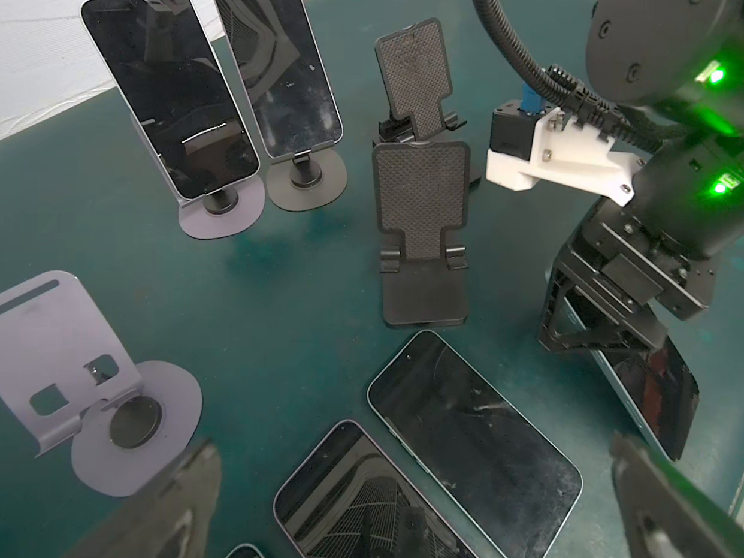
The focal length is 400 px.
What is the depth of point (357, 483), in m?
0.267
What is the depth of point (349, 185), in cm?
41.9
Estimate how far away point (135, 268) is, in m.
0.365
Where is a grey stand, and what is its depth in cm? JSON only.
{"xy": [307, 180], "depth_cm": 41.4}
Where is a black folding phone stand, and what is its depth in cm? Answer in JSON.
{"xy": [419, 170], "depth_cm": 28.5}
